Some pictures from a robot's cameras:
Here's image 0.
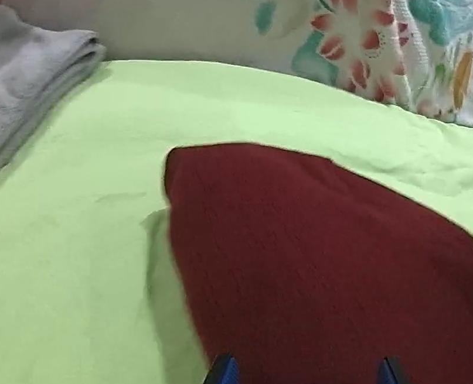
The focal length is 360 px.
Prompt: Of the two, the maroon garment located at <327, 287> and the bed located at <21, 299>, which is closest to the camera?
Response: The maroon garment

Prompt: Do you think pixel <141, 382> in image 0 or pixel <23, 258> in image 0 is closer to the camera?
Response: Pixel <141, 382> in image 0

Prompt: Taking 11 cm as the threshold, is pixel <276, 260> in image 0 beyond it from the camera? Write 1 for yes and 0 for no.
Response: 1

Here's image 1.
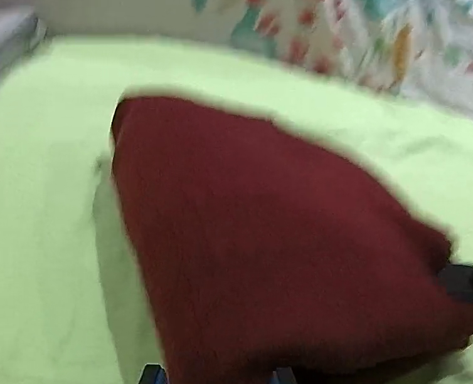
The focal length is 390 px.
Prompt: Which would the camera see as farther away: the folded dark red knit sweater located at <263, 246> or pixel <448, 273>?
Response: Pixel <448, 273>

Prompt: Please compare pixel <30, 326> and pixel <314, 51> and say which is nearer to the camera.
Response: Pixel <30, 326>

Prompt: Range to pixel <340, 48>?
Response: ~64.9 cm

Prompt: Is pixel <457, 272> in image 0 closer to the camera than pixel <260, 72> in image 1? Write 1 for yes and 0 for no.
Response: 1

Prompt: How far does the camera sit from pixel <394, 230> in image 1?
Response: ~25.0 cm

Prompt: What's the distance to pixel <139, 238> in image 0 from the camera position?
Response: ~28.3 cm

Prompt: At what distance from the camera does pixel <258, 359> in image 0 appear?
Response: ~14.2 cm

